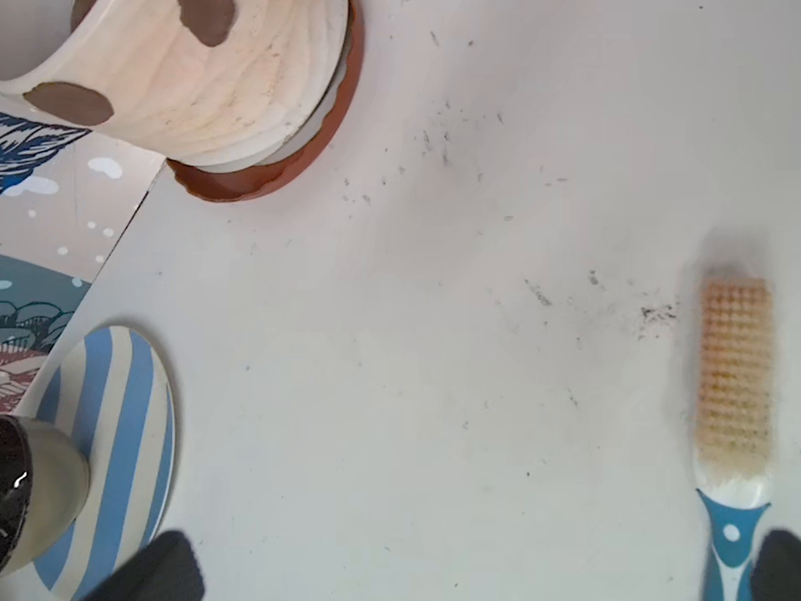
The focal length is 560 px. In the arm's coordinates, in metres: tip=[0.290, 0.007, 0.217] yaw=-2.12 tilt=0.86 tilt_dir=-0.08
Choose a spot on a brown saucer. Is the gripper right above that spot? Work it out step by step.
Brown saucer: at (216, 188)
Going straight down, the gripper lands at: (676, 465)
Offset right in the image ≈ -0.337 m
Offset up in the image ≈ 0.182 m
Image right, in the arm's axes = (cos(yaw), sin(yaw)) = (cos(-2.12), sin(-2.12)) = (-0.522, -0.853)
Image up, in the arm's axes = (-sin(yaw), cos(yaw)) = (0.853, -0.522)
Move = offset right × image right + offset up × image up = -0.337 × (-0.522, -0.853) + 0.182 × (0.853, -0.522) = (0.331, 0.192) m
Goal = tip + move = (0.290, 0.007) + (0.331, 0.192) = (0.621, 0.199) m
Distance to move = √(0.331² + 0.192²) = 0.383 m
Lined up (within 0.02 m)? 0.383 ≥ 0.02, so no
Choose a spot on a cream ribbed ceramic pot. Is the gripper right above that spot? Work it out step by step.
Cream ribbed ceramic pot: at (194, 66)
Going straight down, the gripper lands at: (676, 465)
Offset right in the image ≈ -0.232 m
Offset up in the image ≈ 0.201 m
Image right, in the arm's axes = (cos(yaw), sin(yaw)) = (cos(-2.12), sin(-2.12)) = (-0.522, -0.853)
Image up, in the arm's axes = (-sin(yaw), cos(yaw)) = (0.853, -0.522)
Move = offset right × image right + offset up × image up = -0.232 × (-0.522, -0.853) + 0.201 × (0.853, -0.522) = (0.293, 0.093) m
Goal = tip + move = (0.290, 0.007) + (0.293, 0.093) = (0.583, 0.100) m
Distance to move = √(0.293² + 0.093²) = 0.307 m
Lined up (within 0.02 m)? 0.307 ≥ 0.02, so no
